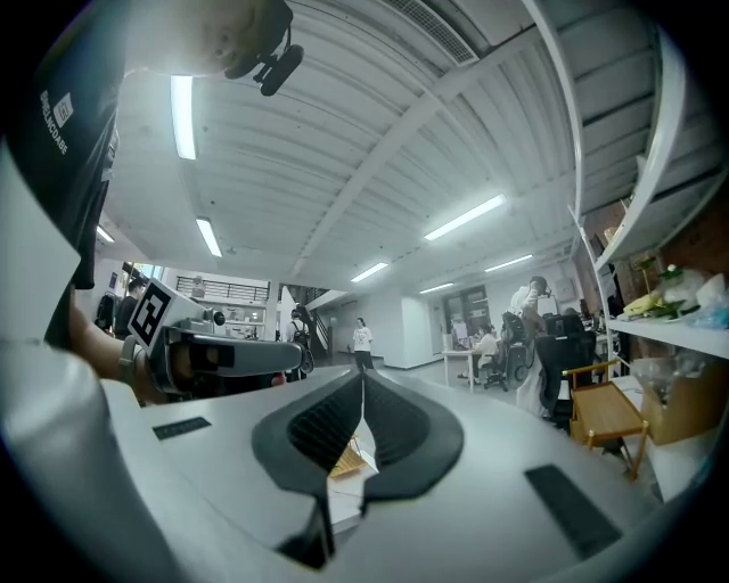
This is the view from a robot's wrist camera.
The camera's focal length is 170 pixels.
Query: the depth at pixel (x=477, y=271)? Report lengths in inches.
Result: Maybe 173.0 inches.
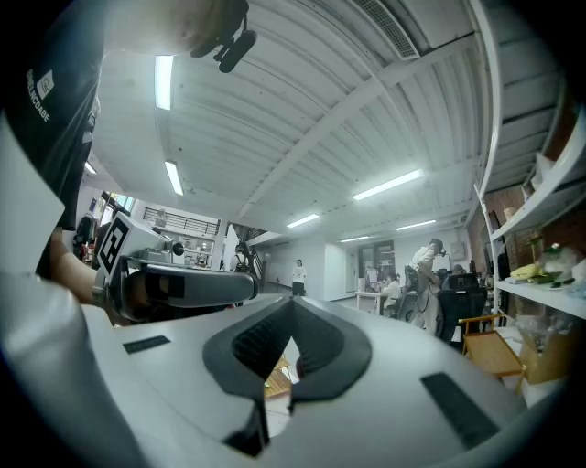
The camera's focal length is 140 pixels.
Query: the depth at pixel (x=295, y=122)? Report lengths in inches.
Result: Maybe 58.5 inches.
